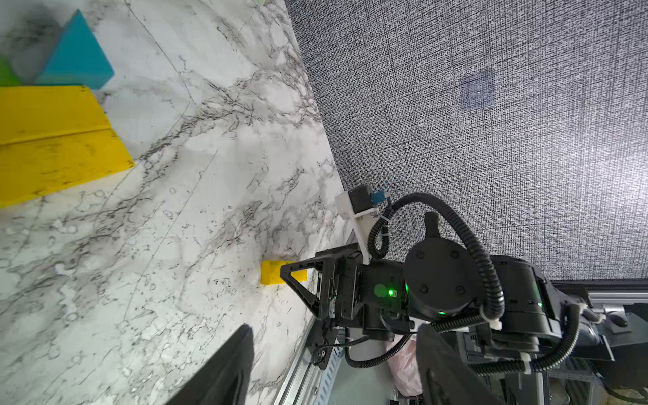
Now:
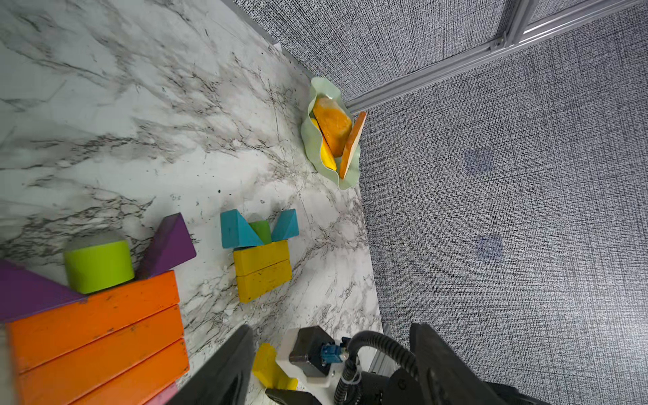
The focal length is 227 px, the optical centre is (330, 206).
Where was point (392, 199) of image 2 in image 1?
[347, 47]
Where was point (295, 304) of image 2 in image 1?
[172, 209]
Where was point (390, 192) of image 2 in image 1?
[343, 36]
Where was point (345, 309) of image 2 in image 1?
[290, 204]
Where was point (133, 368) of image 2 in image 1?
out of view
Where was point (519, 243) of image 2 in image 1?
[519, 75]
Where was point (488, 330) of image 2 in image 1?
[468, 196]
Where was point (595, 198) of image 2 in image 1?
out of view
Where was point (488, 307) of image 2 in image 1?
[471, 170]
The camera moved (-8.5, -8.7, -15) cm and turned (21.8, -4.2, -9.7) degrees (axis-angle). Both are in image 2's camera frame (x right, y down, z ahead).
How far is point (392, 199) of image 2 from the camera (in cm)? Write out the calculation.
Same point in image 1: (347, 47)
Lens distortion: small, but non-square pixels can throw off triangulation
Depth by eye ≈ 72.8 cm
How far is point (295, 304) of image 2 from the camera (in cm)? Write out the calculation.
Same point in image 1: (172, 209)
Lens distortion: small
With the camera's turn undone = (172, 209) rotated by (-21.8, 4.2, 9.7) degrees = (182, 271)
Parallax in x = 182 − 295 = -113 px
Pixels from centre = 182 − 330 = -148 px
Depth = (focal length × move right − pixels from centre × move ahead) ÷ parallax = (227 × (-8.5) − (-148) × (-15)) ÷ (-113) = (-1929.5 − 2220) ÷ (-113) = -4149.5 ÷ (-113) = 36.7 cm
